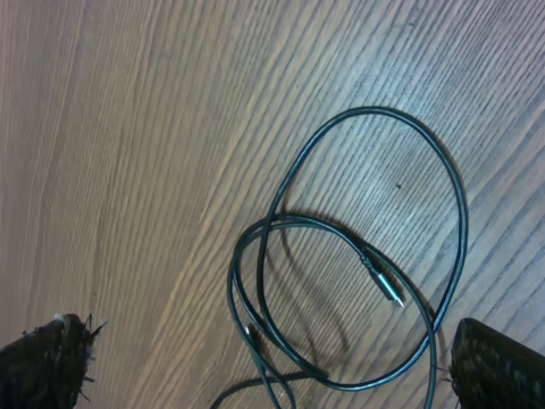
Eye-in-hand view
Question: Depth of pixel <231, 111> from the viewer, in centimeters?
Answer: 28.9 cm

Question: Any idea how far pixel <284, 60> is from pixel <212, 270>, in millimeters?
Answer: 187 mm

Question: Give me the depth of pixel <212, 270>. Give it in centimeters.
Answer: 33.2 cm

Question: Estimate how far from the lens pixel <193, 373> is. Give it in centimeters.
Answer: 37.3 cm

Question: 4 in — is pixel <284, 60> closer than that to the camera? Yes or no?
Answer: No

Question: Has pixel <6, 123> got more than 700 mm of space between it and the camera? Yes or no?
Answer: No

